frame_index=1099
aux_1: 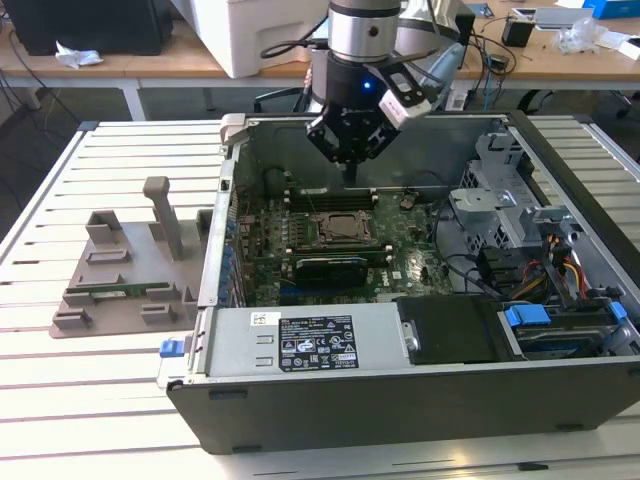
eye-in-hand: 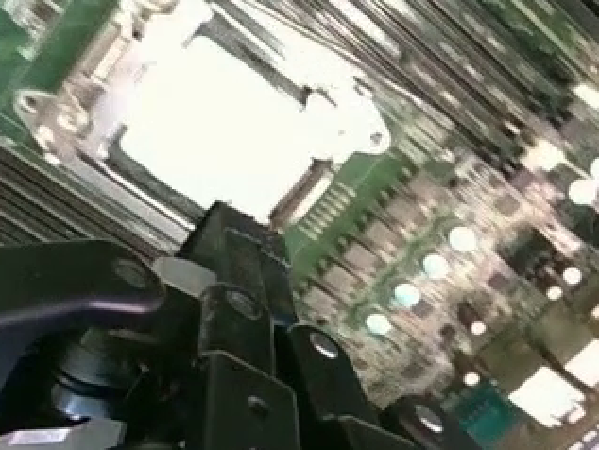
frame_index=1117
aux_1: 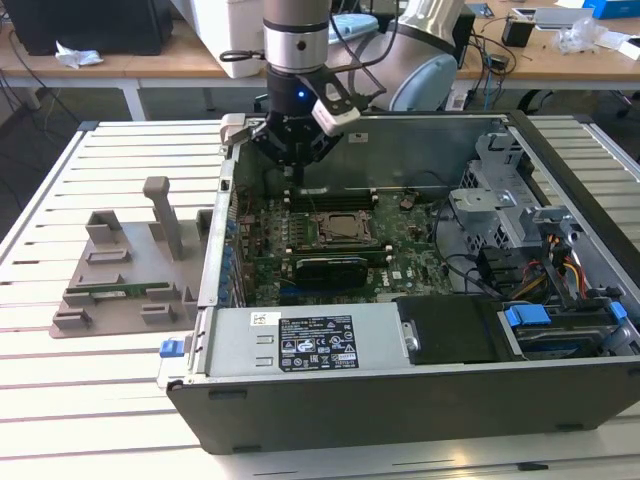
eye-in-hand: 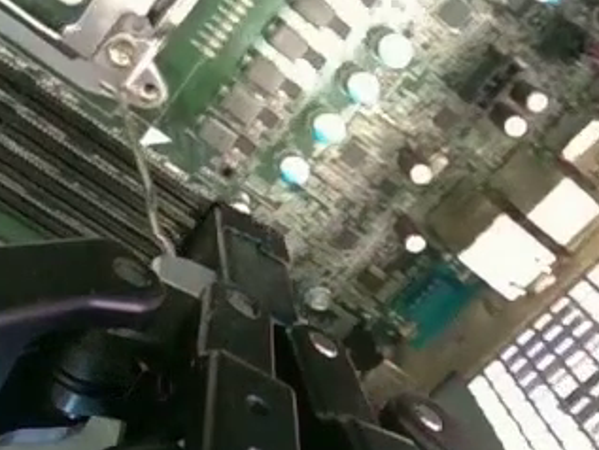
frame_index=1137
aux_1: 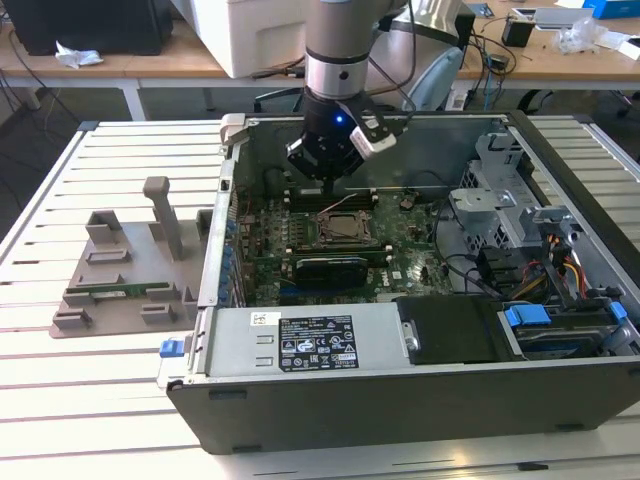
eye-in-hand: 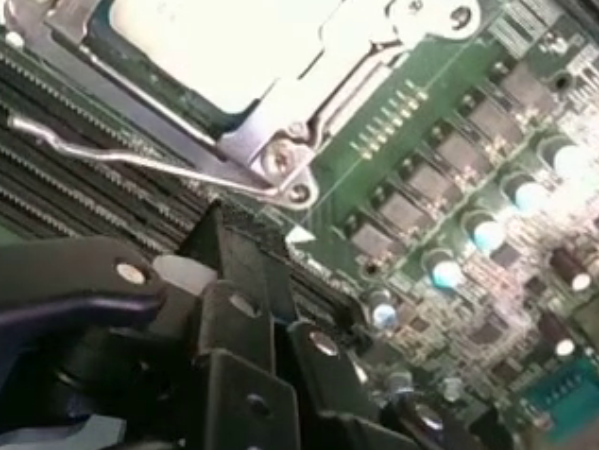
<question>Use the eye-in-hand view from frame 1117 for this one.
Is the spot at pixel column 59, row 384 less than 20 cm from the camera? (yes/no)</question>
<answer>Yes</answer>
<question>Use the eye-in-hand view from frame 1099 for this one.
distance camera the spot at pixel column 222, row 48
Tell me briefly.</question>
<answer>Looks like 22.5 cm.</answer>
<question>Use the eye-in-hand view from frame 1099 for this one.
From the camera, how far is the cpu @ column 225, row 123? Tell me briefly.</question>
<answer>23.2 cm or so.</answer>
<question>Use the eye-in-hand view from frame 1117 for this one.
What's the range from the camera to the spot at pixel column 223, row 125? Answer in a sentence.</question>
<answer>I'd estimate 21.4 cm.</answer>
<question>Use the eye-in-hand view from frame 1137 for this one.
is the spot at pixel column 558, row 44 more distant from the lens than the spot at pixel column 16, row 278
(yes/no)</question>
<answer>Yes</answer>
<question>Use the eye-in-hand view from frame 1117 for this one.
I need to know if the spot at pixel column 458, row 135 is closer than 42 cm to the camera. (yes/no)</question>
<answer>Yes</answer>
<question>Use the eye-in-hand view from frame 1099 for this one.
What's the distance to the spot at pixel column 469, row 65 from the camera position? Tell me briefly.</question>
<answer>Maybe 24.7 cm.</answer>
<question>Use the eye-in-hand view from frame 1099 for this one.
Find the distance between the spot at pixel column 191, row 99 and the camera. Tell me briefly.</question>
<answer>Depth: 22.7 cm.</answer>
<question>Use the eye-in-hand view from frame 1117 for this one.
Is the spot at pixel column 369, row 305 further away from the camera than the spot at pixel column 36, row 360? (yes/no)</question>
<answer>Yes</answer>
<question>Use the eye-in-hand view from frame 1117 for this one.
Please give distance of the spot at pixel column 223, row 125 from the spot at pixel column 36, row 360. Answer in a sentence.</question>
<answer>They're about 12.0 cm apart.</answer>
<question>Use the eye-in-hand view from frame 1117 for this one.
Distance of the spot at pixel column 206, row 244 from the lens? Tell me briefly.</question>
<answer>About 15.3 cm.</answer>
